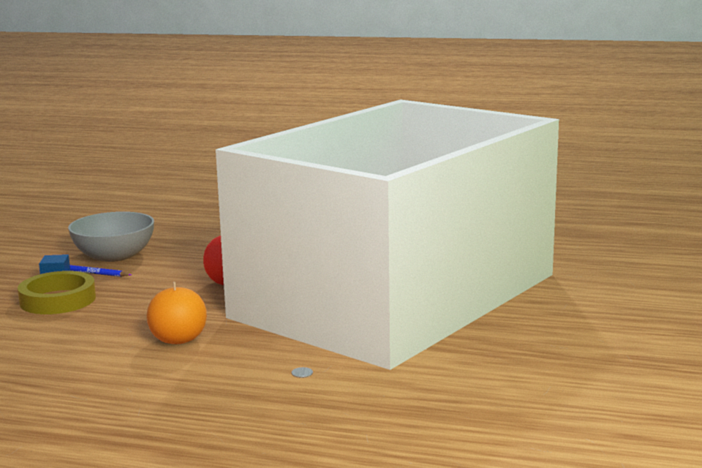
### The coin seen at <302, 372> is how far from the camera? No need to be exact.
Maybe 1.2 m.

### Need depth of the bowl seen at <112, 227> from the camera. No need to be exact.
1.6 m.

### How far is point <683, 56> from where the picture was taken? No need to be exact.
The camera is 3.3 m from point <683, 56>.

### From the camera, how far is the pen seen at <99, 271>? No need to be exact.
Its depth is about 1.5 m.

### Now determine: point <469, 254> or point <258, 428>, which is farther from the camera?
Farther: point <469, 254>

